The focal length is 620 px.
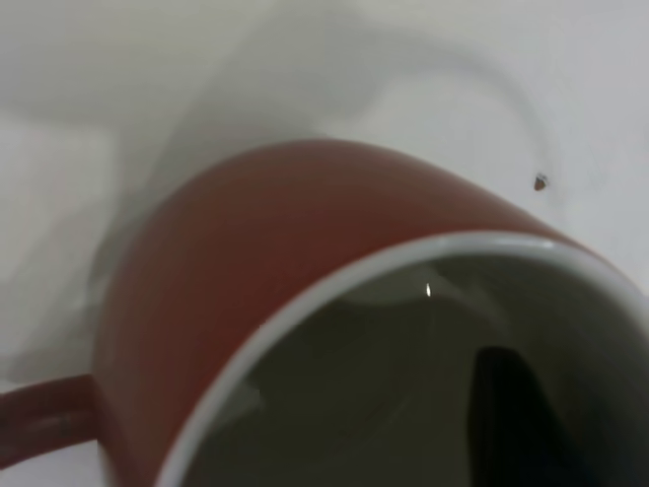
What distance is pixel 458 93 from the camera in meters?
0.184

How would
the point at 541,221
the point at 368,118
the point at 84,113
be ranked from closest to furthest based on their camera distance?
the point at 84,113, the point at 368,118, the point at 541,221

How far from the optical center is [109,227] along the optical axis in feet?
0.523

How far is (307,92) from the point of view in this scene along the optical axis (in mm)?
169

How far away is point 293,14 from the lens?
0.165m

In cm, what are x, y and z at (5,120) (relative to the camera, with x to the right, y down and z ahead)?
(-7.7, -3.1, 14.8)

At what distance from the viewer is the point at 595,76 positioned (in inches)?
7.80

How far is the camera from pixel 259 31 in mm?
163

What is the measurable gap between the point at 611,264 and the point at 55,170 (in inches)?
6.97

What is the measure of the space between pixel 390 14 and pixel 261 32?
3.7cm

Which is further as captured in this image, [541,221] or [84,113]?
[541,221]

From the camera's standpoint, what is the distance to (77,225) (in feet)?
0.514

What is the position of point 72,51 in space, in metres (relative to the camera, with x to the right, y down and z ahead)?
(-0.062, -0.048, 0.150)

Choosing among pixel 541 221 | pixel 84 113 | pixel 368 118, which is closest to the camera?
pixel 84 113

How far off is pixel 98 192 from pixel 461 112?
0.105 m

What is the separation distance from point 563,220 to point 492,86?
51 mm

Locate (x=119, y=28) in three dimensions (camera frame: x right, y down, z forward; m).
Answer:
(-0.052, -0.054, 0.152)

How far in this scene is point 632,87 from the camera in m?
0.203

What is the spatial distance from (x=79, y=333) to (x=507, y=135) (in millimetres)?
135

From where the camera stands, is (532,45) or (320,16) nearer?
(320,16)

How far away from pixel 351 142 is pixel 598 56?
8.8 centimetres

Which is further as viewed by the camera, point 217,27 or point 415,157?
point 415,157

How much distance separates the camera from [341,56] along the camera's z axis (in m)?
0.171
